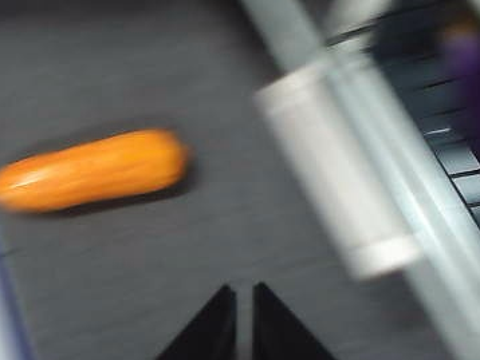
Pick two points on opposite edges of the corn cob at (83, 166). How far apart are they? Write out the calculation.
Real size ≈ 4.3 cm
Endpoints: (79, 144), (90, 204)
Size in pixels = √((90 − 79)² + (204 − 144)²) = 61 px
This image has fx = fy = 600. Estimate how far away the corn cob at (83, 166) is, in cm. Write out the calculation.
Distance from the camera = focal length × real size ÷ size in pixels = 600 × 4.3 ÷ 61 = 42.3 cm
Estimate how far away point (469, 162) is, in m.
0.43
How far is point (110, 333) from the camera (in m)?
0.41
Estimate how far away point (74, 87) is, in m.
0.49
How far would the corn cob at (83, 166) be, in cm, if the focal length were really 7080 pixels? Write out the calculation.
Distance from the camera = focal length × real size ÷ size in pixels = 7080 × 4.3 ÷ 61 = 499.1 cm
